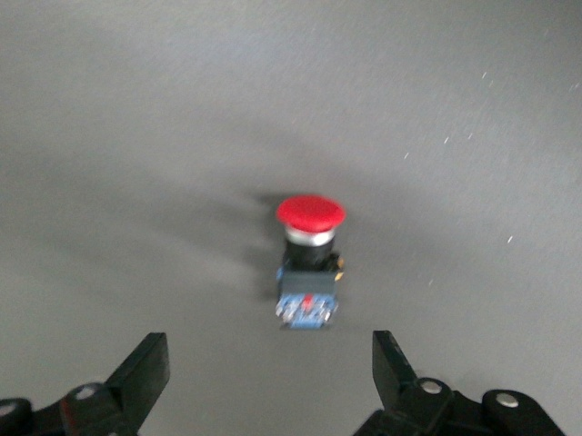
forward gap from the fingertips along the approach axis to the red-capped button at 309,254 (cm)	4.7
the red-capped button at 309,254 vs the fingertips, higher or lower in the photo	higher
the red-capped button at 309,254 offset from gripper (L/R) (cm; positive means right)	2.0
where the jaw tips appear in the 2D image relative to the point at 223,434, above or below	above
